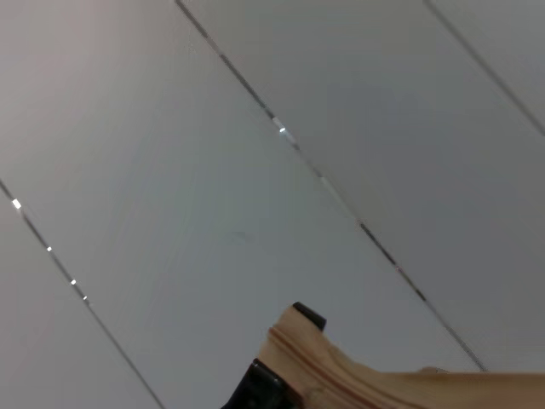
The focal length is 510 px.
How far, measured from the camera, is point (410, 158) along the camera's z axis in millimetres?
763

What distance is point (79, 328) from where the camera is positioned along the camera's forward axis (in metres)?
0.72

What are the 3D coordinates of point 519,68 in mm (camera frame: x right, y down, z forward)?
(318, -180, 685)

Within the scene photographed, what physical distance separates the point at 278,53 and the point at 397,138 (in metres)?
0.23

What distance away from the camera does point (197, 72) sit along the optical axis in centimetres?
83.6

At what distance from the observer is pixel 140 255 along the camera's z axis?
76.2 cm

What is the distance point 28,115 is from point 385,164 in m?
0.54

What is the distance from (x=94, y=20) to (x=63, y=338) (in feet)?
1.60

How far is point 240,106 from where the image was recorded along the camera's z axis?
0.84 m

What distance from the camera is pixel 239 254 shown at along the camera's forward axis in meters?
0.79

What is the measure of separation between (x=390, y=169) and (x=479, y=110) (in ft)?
0.48

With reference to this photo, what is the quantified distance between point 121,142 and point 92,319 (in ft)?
0.87

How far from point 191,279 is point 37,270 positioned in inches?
8.36

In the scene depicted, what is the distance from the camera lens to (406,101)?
0.74m

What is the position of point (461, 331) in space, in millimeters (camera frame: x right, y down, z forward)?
(279, 192, 792)

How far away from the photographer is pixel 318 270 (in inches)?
31.66

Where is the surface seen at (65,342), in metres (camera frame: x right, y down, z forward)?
(-0.293, 0.189, 0.717)

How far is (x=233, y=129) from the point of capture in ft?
2.72
